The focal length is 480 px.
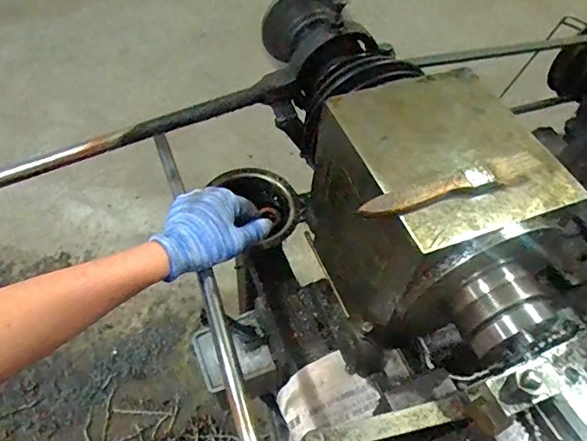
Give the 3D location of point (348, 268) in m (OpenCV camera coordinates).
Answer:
(0.057, 0.050, 0.500)

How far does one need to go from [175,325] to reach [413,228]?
1171mm

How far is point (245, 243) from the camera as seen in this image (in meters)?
0.488

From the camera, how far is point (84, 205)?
1515 millimetres

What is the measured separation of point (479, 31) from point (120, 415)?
5.138 ft

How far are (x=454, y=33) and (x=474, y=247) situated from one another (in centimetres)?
142.6

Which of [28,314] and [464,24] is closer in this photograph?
[28,314]

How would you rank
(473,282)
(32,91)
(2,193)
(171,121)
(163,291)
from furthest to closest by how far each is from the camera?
(163,291)
(2,193)
(171,121)
(473,282)
(32,91)

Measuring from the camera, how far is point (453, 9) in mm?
1482

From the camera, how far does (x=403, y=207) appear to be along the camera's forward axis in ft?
1.176

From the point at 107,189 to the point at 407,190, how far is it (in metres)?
1.375

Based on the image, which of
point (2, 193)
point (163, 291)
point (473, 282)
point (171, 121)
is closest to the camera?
point (473, 282)

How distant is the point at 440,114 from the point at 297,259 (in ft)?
4.005

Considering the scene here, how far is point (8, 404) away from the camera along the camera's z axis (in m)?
1.214

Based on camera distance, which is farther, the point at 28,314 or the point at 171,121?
the point at 171,121

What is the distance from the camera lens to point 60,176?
1.414 metres

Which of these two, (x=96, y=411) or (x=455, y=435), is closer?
(x=455, y=435)

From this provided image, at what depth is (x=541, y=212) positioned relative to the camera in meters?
0.371

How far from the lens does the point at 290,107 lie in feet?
1.866

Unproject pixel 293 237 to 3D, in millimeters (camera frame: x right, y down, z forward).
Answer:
(0, 56, 1594)

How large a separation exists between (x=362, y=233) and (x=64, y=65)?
0.898 feet

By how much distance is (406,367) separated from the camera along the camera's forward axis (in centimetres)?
47.3

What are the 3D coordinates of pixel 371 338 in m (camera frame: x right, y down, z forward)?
(0.076, 0.115, 0.472)
